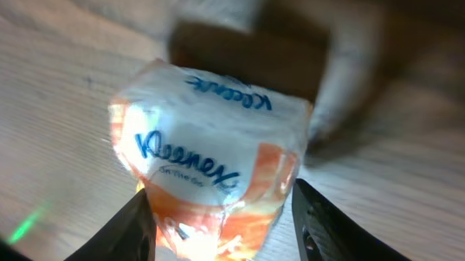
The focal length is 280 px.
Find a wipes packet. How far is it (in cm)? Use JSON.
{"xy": [209, 130], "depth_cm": 7.2}
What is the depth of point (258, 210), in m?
0.076
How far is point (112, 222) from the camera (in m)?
0.069
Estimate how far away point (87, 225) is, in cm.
21.9
